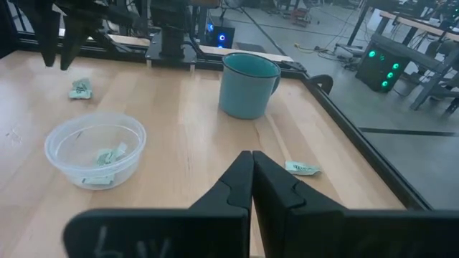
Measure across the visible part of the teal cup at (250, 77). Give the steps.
True size ~ 13.5 cm
Endpoints: (247, 118), (252, 54)
Apparent size = sqrt((252 - 247)**2 + (118 - 54)**2) = 64 px
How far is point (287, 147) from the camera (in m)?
0.410
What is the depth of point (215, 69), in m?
0.623
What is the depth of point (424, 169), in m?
1.863
